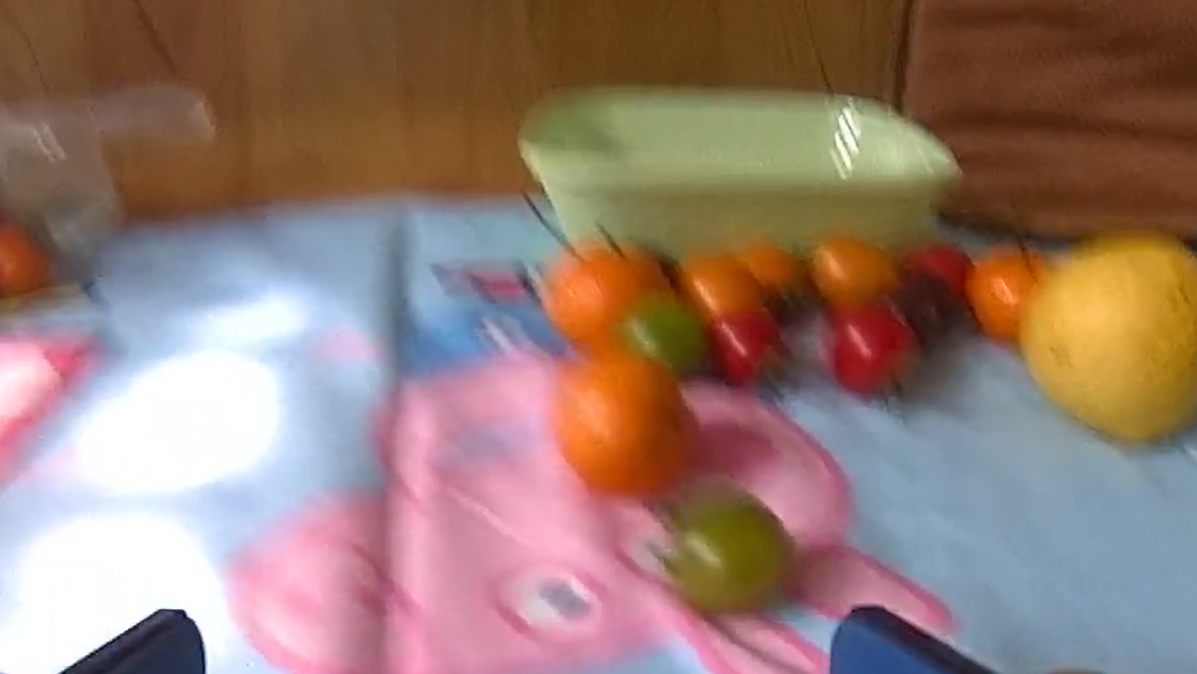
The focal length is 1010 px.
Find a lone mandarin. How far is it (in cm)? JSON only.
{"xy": [618, 423], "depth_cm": 24.8}
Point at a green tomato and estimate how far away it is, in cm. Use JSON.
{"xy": [726, 551], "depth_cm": 21.0}
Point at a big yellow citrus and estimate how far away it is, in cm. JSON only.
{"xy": [1122, 335], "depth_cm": 25.4}
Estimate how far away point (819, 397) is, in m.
0.305
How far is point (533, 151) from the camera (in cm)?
38.0
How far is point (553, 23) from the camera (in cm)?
53.5
